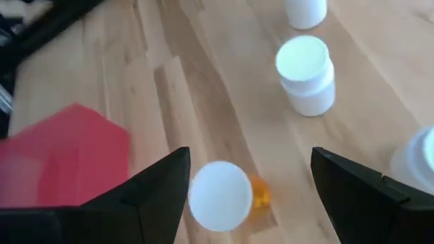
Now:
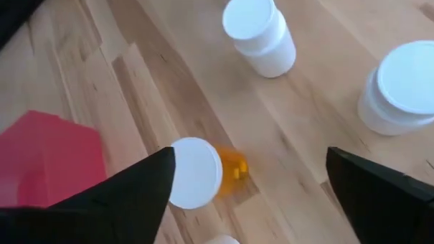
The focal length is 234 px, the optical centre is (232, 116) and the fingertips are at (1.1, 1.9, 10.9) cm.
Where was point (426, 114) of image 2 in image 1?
out of view
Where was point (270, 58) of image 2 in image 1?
[311, 100]
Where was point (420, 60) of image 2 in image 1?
out of view
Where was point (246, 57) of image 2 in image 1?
[288, 93]
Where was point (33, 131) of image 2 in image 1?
[73, 123]
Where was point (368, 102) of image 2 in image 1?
[407, 164]
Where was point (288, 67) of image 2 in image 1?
[324, 110]
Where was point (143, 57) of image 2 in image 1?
[183, 70]
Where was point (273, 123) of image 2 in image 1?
[300, 159]
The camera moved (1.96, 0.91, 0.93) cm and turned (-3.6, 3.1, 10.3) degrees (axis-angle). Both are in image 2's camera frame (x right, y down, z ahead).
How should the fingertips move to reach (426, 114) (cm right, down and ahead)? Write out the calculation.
Same point in image 1: out of view, so can't triangulate
Depth by eye: about 10.3 cm
Right of the camera: about 8.7 cm
Down from the camera: about -0.1 cm
From the fingertips = (right, down, depth) - fingertips = (8.7, -0.1, 10.3) - (1.1, 1.9, 10.9) = (7.6, -2.0, -0.6) cm
Is that point where the fingertips would close? no
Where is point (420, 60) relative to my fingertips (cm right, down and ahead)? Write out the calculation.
Same point in image 1: out of view, so can't triangulate
Depth by eye: about 10.7 cm
Right of the camera = (x - centre x) * depth / focal length = (420 - 232) * 10.7 / 234 = 8.6 cm
Down from the camera = (y - centre y) * depth / focal length = (60 - 116) * 10.7 / 234 = -2.6 cm
From the fingertips = (right, down, depth) - fingertips = (8.6, -2.6, 10.7) - (1.1, 1.9, 10.9) = (7.5, -4.5, -0.2) cm
Is that point where the fingertips would close? no
